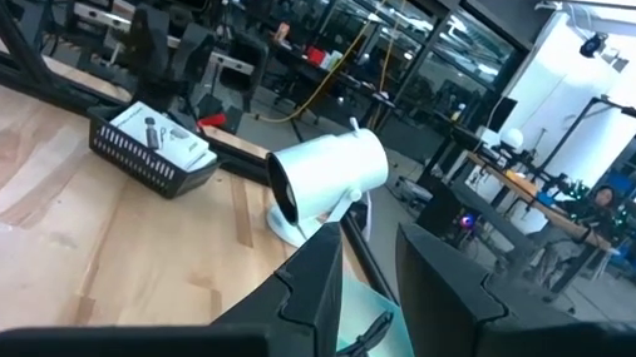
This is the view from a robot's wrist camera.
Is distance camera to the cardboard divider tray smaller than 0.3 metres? no cardboard divider tray visible
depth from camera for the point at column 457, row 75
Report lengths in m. 4.35 metres
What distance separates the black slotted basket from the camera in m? 0.50 metres
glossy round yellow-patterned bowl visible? no
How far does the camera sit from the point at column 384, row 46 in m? 4.15 metres
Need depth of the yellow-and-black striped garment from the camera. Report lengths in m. can't see any yellow-and-black striped garment
